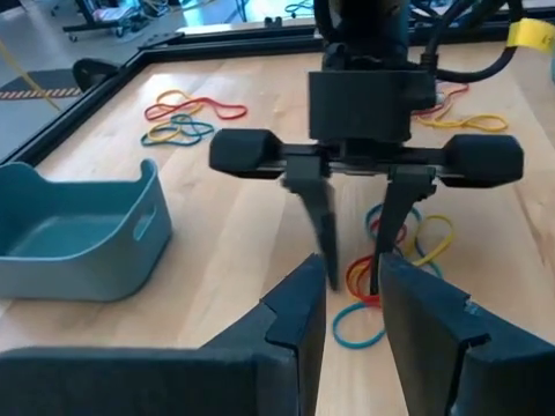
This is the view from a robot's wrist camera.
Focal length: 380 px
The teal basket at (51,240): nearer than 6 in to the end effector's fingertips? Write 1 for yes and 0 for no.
0
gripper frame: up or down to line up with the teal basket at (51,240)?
down
